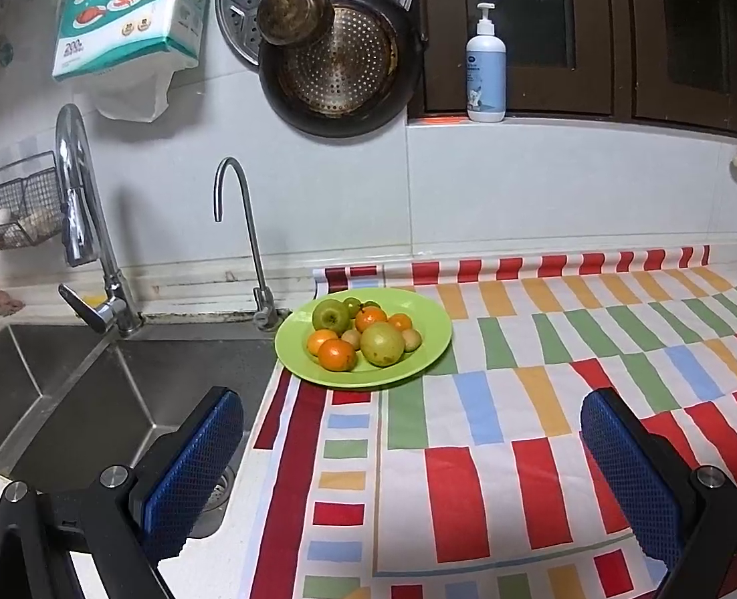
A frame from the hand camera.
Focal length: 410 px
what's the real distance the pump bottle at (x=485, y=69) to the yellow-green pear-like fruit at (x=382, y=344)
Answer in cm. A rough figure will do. 42 cm
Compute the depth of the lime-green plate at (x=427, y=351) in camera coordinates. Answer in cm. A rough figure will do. 47 cm
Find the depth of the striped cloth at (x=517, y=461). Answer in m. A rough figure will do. 0.33 m
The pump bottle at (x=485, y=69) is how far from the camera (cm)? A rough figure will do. 51 cm
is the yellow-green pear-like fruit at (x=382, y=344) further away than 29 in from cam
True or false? False
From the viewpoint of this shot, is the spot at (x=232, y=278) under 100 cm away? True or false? True
